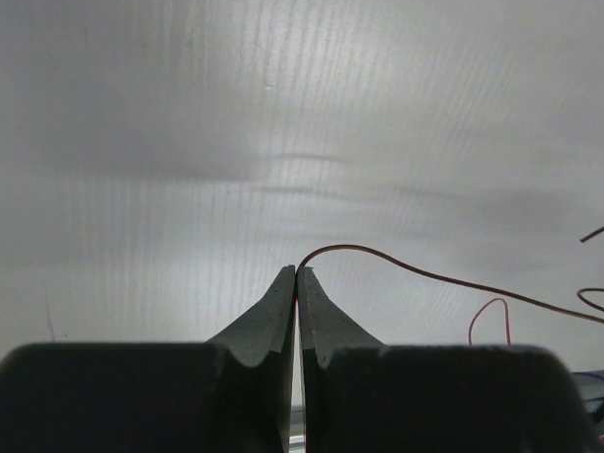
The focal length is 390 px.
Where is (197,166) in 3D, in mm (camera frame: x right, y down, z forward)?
(-45, -26, 167)

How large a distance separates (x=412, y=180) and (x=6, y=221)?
186mm

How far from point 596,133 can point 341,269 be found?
0.535 ft

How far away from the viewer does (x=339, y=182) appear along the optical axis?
19.0cm

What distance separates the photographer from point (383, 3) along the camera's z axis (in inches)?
5.97

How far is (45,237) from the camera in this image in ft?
0.546

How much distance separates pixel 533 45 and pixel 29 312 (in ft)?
0.884

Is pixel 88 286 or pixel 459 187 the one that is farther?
pixel 459 187

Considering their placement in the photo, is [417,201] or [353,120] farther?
[417,201]

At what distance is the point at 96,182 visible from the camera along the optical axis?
0.523 ft

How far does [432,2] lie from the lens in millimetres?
156

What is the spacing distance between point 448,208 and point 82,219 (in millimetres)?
186

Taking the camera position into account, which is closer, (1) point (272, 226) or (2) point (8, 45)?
(2) point (8, 45)

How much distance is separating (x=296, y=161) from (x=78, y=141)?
89 millimetres

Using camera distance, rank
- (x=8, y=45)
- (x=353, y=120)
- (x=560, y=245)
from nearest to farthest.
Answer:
(x=8, y=45) < (x=353, y=120) < (x=560, y=245)

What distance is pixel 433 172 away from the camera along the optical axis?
202mm

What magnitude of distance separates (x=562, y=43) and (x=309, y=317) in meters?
0.185

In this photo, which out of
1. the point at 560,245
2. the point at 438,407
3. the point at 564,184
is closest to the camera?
the point at 438,407

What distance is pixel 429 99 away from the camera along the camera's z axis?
0.179 meters

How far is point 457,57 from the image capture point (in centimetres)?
17.2

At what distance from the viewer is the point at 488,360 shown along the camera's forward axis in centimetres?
3.3

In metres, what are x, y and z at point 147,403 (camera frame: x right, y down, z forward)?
(-0.012, 0.014, 0.031)

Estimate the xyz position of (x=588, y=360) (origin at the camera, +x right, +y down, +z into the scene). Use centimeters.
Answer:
(27.9, 13.0, 37.2)
